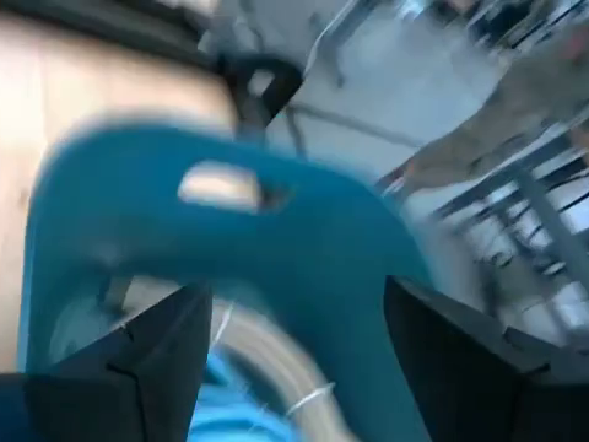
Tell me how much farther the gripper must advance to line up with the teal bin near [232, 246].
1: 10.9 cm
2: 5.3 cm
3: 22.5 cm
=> 1
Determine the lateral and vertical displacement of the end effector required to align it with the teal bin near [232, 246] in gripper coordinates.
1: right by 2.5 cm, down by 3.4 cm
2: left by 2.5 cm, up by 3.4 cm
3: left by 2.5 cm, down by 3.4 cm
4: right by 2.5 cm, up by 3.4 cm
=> 3
